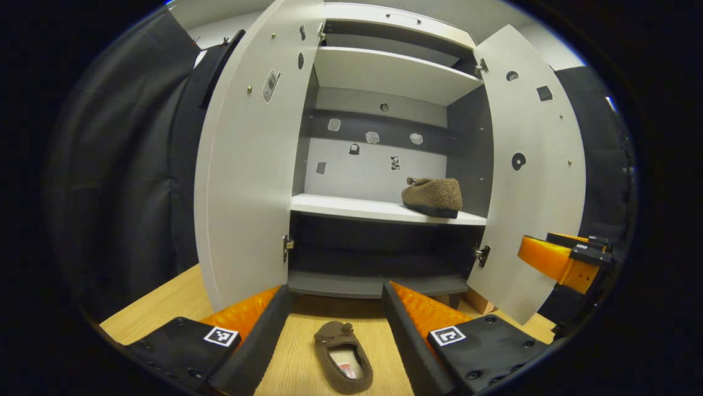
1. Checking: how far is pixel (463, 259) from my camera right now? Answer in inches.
20.8 in
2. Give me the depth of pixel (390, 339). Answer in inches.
14.5 in
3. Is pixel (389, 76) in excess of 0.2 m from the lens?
yes
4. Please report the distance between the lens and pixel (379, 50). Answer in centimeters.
56.8 cm
